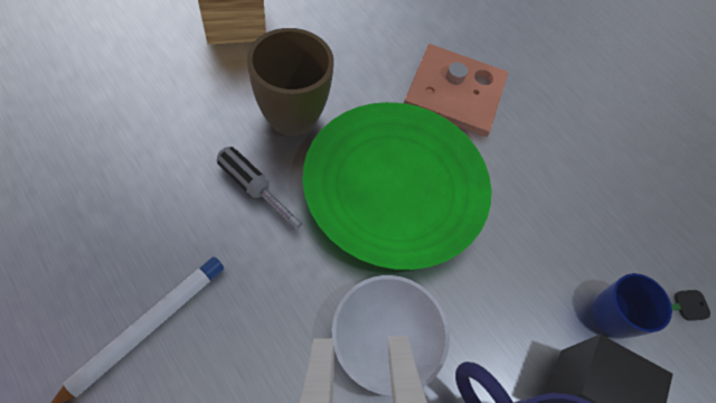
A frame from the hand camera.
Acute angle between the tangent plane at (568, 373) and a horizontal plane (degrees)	90°
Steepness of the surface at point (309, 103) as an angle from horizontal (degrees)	87°
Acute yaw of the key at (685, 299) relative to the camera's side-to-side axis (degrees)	6°
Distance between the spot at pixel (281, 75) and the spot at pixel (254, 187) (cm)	12cm
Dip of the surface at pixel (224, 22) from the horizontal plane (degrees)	90°
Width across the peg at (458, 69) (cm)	2cm
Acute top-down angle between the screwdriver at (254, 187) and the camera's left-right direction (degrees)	44°
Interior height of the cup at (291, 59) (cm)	7cm
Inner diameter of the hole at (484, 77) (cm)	2cm
